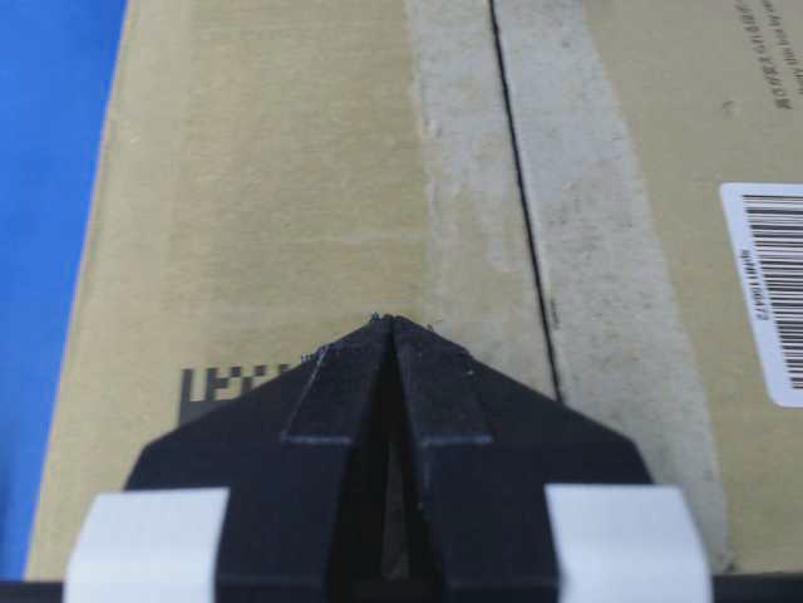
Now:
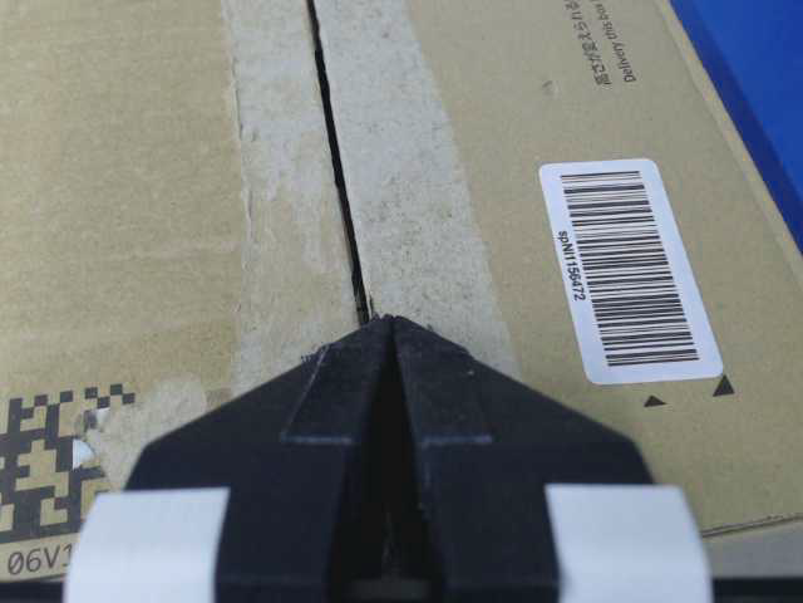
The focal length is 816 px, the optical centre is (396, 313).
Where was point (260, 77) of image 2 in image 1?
[443, 74]
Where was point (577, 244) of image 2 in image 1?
[760, 264]
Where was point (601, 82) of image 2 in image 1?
[782, 106]
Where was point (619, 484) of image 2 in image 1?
on the gripper
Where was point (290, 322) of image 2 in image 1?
[475, 317]
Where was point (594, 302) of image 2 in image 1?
[778, 323]
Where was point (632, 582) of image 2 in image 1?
on the gripper
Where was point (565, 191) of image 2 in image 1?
[746, 211]
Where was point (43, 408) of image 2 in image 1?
[238, 380]
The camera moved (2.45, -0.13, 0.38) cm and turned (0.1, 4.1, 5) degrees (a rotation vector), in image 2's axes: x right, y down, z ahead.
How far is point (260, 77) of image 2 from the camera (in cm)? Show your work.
Same point in image 1: (443, 74)
Lens distortion: small
Without the rotation = (443, 74) rotated by (-0.1, -4.1, -5) degrees = (364, 75)
Parallax in x = 364 − 260 = 104 px
Pixels from centre = 364 − 396 = -32 px
Depth = (focal length × move right − pixels from centre × move ahead) ÷ parallax = (816 × 2.45 − (-32) × 0.38) ÷ 104 = (1999.2 − (-12.16)) ÷ 104 = 2011.36 ÷ 104 = 19.3 cm
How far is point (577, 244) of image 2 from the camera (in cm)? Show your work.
Same point in image 1: (760, 264)
Lens distortion: small
Without the rotation = (760, 264) rotated by (-0.1, -4.1, -5) degrees = (687, 239)
Parallax in x = 687 − 577 = 110 px
Pixels from centre = 687 − 396 = 291 px
Depth = (focal length × move right − pixels from centre × move ahead) ÷ parallax = (816 × 2.45 − 291 × 0.38) ÷ 110 = (1999.2 − 110.58) ÷ 110 = 1888.62 ÷ 110 = 17.2 cm
